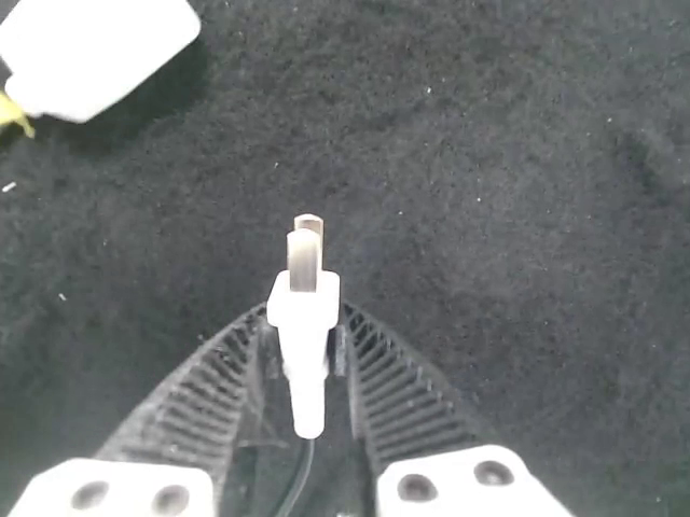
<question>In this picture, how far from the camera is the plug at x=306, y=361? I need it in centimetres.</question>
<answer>Somewhere near 11.7 cm.</answer>
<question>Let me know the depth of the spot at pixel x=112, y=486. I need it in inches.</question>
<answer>I'd say 2.8 in.</answer>
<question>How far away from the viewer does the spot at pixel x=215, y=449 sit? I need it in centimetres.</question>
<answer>About 8.2 cm.</answer>
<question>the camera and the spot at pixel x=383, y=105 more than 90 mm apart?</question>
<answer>Yep</answer>
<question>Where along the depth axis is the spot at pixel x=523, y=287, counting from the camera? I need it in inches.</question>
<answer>Estimated at 6.2 in.</answer>
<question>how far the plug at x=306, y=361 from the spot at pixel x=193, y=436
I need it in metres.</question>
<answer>Straight line: 0.037 m.</answer>
